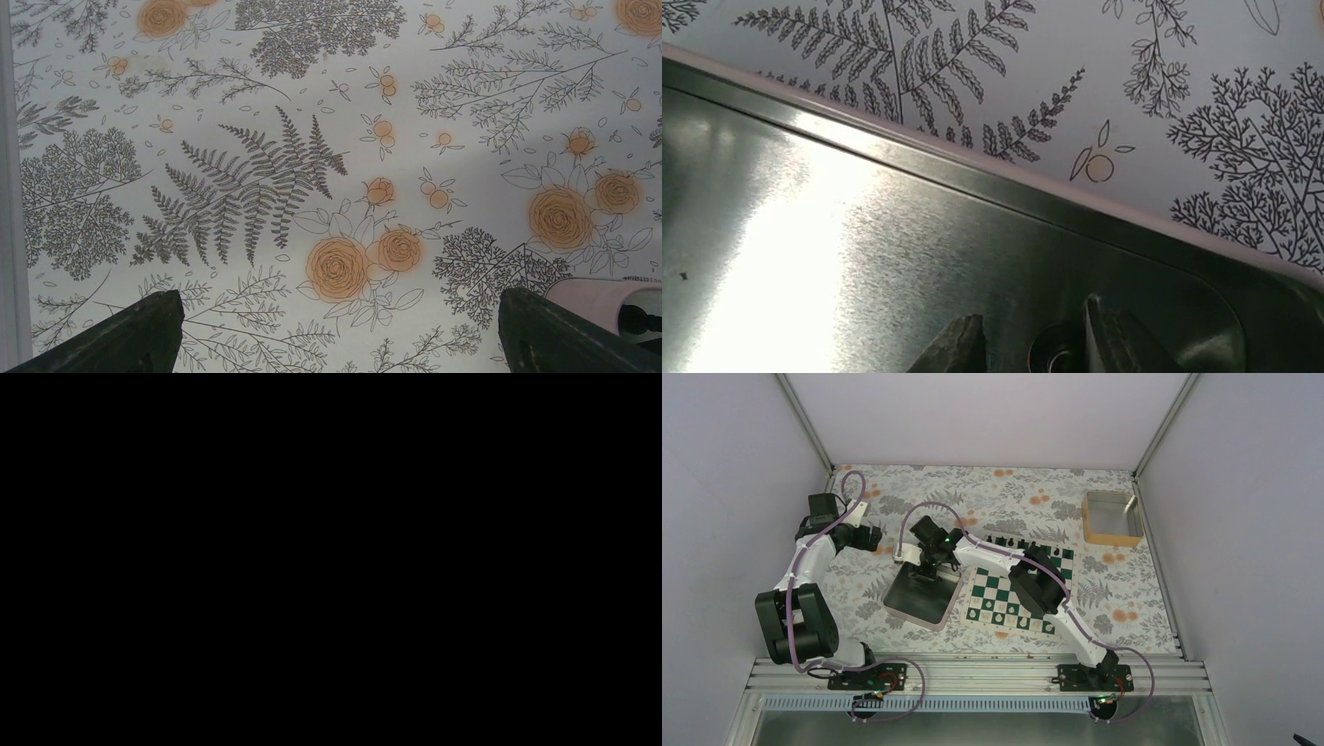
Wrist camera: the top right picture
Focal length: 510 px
In the plane perpendicular to the gripper's axis, the tool must move to align with the tray near x=770, y=228 by 6.9 cm to the left and 0.3 cm up.
